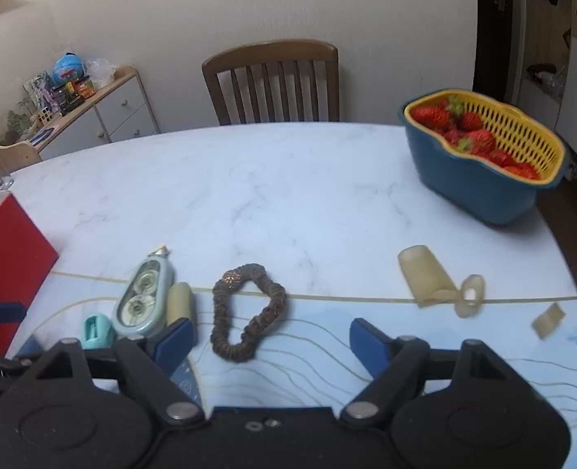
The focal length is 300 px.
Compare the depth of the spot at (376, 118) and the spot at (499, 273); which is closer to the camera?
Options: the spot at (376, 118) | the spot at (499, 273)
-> the spot at (499, 273)
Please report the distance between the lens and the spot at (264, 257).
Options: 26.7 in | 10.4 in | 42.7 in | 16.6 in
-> 10.4 in
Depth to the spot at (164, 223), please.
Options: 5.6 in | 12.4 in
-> 12.4 in
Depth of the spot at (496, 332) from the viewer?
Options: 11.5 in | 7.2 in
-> 7.2 in
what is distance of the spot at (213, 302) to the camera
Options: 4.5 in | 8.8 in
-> 8.8 in
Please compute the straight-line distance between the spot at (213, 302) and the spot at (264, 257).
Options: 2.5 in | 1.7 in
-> 2.5 in
